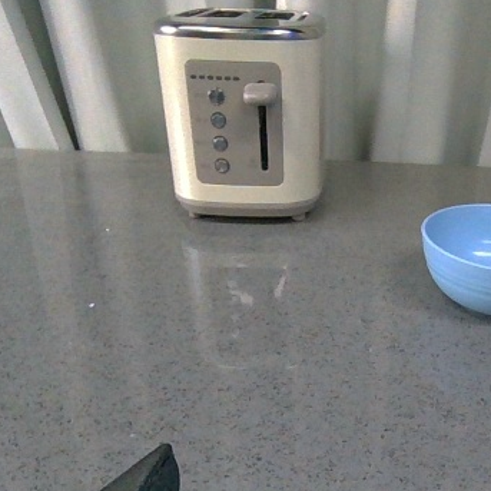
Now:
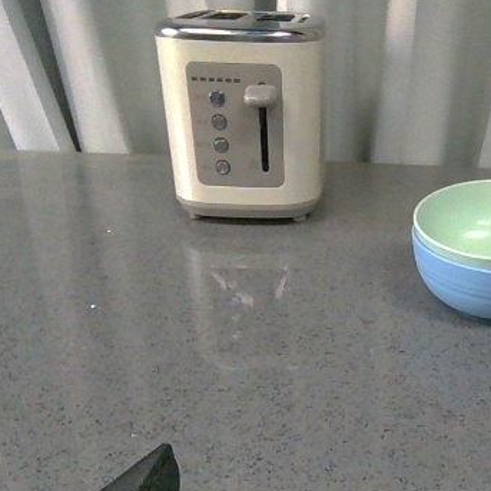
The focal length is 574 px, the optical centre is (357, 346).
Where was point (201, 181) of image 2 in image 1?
[200, 179]
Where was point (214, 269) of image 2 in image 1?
[213, 268]
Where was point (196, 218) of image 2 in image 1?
[195, 216]
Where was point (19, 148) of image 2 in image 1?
[17, 146]
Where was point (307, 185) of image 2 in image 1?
[306, 183]
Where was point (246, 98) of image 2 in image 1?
[246, 96]
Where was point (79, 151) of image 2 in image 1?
[78, 149]
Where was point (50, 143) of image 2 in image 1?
[49, 142]
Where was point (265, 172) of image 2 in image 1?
[264, 171]
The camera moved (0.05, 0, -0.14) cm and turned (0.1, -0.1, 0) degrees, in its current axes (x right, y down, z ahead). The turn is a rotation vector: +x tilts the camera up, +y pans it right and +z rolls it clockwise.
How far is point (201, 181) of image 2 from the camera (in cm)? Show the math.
Match in image 1: (200, 179)
Lens distortion: small
Corrected for the turn = (200, 179) rotated by (-0.1, 0.1, 0) degrees = (201, 180)
Shift in y = 180 - 181 = -1 px, too small to triangulate
Estimated depth ~ 55.5 cm
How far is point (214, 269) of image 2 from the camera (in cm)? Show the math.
Match in image 1: (213, 268)
Lens distortion: small
Corrected for the turn = (213, 268) rotated by (-0.1, 0.1, 0) degrees = (214, 269)
Shift in x = 214 - 214 = 0 px, too small to triangulate
Estimated depth ~ 50.6 cm
